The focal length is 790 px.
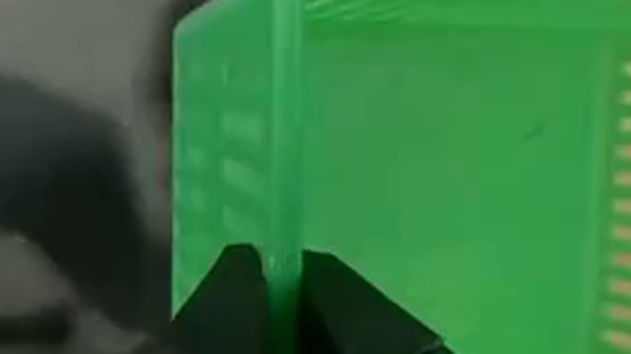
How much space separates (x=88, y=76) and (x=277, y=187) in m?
1.28

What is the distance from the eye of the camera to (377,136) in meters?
0.18

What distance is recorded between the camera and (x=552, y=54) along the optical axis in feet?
0.64

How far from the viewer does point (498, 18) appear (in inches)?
6.99

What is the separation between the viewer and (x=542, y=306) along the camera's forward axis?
201 mm

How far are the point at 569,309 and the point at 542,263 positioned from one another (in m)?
0.01

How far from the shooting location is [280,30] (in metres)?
0.10

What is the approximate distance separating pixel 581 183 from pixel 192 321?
145 mm

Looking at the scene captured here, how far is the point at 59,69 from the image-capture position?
132.0cm

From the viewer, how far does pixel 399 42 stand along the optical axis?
178 mm

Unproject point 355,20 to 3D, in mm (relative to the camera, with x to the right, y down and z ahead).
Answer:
(8, -34, 170)

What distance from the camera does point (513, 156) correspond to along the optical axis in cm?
19.3

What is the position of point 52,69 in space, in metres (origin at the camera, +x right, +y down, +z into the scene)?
(-0.459, -0.188, 1.322)

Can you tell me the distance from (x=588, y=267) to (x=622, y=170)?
0.083 ft

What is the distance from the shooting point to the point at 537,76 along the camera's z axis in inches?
7.62

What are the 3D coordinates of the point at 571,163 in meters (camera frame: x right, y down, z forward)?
(0.061, -0.004, 0.200)
